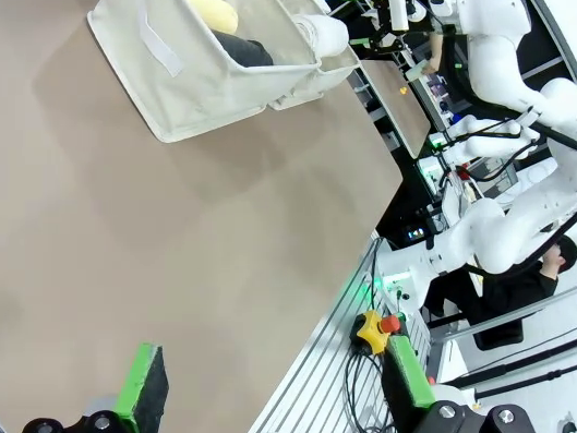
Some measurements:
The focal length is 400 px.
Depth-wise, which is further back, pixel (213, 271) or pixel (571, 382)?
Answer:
I think pixel (571, 382).
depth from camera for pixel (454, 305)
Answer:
I'd say 2913 millimetres.
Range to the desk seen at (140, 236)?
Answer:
It's 372 millimetres away.
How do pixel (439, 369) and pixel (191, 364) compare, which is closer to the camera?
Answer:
Should be pixel (191, 364).
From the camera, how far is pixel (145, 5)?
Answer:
387 millimetres.
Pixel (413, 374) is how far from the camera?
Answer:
It's 117 millimetres away.
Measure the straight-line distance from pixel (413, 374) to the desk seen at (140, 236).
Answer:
About 318 millimetres.
